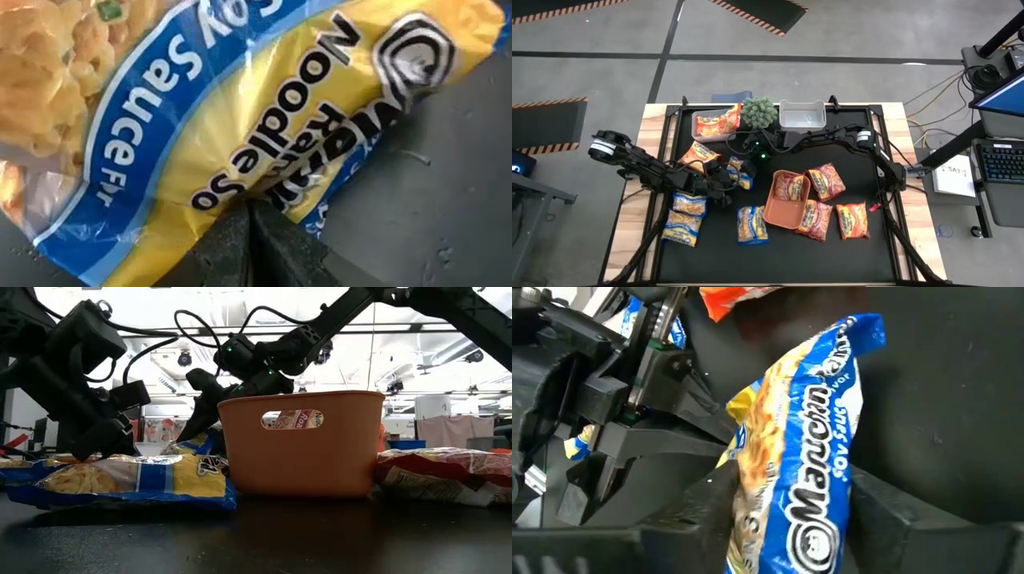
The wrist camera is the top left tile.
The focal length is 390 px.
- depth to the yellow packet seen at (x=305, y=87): 9.4 cm
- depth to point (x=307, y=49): 9.3 cm
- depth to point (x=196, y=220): 10.1 cm
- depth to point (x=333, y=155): 10.2 cm
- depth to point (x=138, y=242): 10.2 cm
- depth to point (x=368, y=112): 9.7 cm
